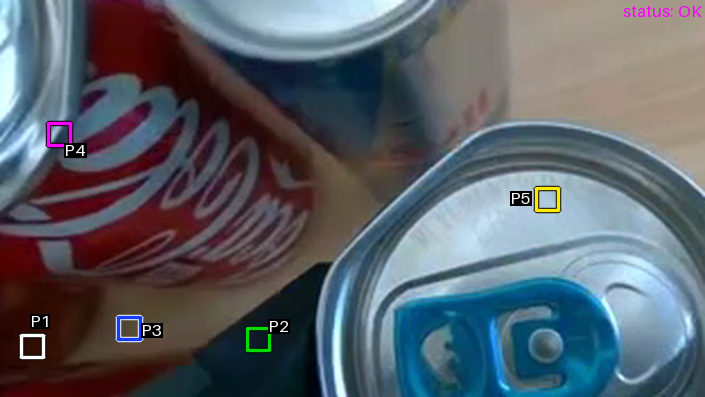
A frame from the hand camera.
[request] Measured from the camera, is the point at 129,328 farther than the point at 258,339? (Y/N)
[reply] Y
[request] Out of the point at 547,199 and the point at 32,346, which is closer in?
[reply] the point at 547,199
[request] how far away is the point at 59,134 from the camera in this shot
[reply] 0.116 m
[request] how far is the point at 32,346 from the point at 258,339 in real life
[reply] 0.163 m
